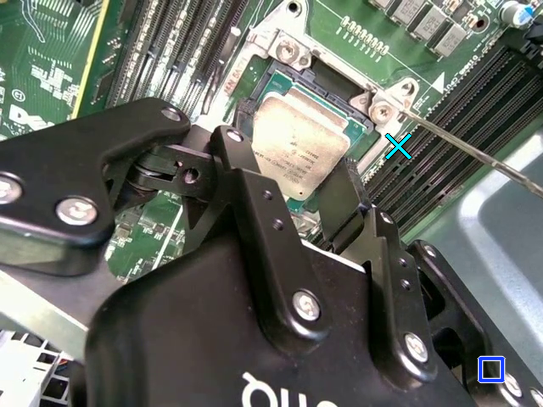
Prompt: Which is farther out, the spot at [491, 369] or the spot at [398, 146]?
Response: the spot at [398, 146]

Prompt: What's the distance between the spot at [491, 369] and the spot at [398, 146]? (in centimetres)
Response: around 9.8 cm

